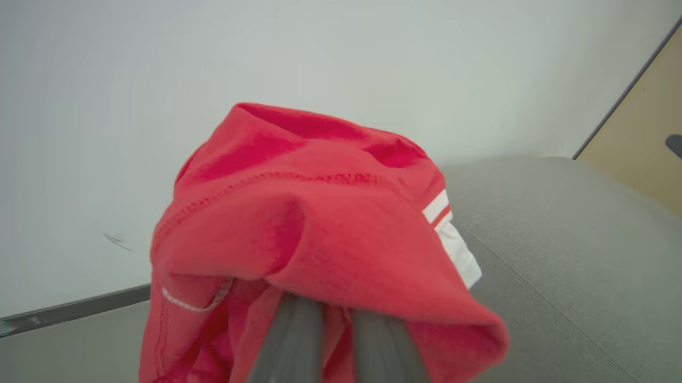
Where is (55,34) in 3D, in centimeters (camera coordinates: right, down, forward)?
(-27.9, -14.9, 23.7)

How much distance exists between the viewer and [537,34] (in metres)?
0.622

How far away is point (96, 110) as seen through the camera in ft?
0.957

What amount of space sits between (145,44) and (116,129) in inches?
4.38

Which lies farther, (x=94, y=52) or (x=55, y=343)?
(x=55, y=343)

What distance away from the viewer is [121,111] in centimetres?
30.6

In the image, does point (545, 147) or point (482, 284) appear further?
point (545, 147)

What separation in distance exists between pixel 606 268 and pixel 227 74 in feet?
1.992

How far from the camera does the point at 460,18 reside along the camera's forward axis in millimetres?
480

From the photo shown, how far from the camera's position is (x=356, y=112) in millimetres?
498

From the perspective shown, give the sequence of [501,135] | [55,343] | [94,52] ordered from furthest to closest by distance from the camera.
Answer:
[501,135]
[55,343]
[94,52]

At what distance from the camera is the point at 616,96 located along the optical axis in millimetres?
1270

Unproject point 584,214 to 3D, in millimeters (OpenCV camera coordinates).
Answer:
(477, 57, 490)

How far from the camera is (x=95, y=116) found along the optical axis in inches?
11.60

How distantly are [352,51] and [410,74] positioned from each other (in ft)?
0.484

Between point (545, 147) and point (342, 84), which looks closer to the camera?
point (342, 84)

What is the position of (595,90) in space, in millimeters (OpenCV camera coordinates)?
(1110, -413, 1076)

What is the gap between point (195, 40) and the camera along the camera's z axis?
303 millimetres

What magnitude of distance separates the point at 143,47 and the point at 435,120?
0.574 meters

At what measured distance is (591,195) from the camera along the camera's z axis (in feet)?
1.961

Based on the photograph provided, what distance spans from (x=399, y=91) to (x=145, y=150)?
44.1 cm

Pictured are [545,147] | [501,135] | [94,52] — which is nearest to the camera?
[94,52]

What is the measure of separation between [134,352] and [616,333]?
709 mm
